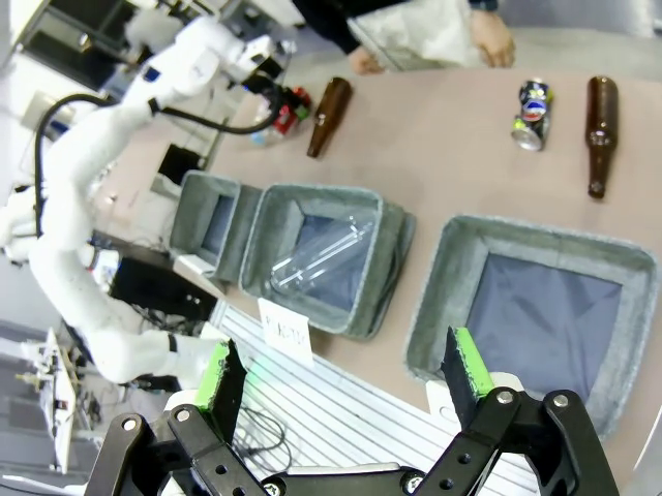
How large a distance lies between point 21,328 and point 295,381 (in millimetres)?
5485

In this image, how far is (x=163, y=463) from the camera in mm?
92

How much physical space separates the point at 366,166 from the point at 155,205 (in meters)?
1.93

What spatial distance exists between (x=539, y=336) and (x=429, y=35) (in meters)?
0.69

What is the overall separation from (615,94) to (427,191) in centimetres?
35.8

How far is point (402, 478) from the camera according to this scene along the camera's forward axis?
7.8 centimetres

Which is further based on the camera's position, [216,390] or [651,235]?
[651,235]

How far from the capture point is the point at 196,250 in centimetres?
99.9

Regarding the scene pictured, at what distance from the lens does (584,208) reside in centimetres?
44.2

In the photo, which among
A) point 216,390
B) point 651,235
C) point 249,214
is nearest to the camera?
point 216,390

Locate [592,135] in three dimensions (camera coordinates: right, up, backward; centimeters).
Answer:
(36.3, 16.5, -41.7)

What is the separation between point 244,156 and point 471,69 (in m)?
0.64

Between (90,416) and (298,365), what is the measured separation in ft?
11.97

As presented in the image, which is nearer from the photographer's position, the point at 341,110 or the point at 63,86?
the point at 341,110

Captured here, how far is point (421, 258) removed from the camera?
0.59m

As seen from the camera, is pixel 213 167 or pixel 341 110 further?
pixel 213 167

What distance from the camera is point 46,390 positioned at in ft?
6.38

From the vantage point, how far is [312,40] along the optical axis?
2583mm

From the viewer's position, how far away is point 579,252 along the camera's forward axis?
404 mm

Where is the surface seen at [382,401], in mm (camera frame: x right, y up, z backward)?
(99, -284, -688)

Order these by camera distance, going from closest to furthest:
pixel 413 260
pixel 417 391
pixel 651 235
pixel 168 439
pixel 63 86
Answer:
pixel 168 439, pixel 651 235, pixel 417 391, pixel 413 260, pixel 63 86

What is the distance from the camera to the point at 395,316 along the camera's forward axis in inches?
23.21

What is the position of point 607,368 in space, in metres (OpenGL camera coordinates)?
(0.339, -0.140, -0.359)
